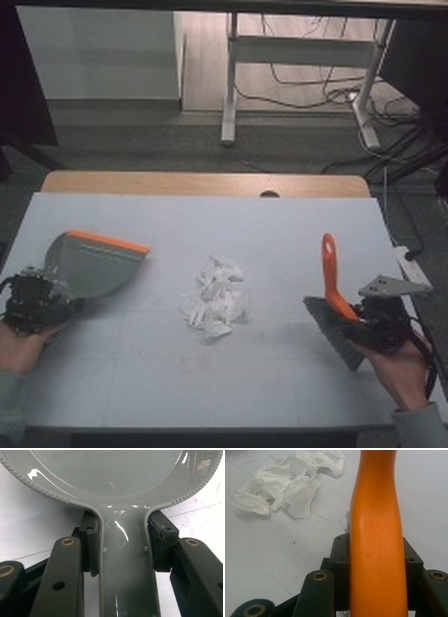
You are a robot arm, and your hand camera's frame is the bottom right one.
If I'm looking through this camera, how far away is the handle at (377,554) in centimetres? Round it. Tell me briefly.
7cm from the camera.
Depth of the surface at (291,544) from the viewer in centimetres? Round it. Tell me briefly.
About 22cm.
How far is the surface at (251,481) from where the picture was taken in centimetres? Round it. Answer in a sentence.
The depth is 25cm.
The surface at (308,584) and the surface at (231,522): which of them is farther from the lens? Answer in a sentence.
My answer is the surface at (231,522).
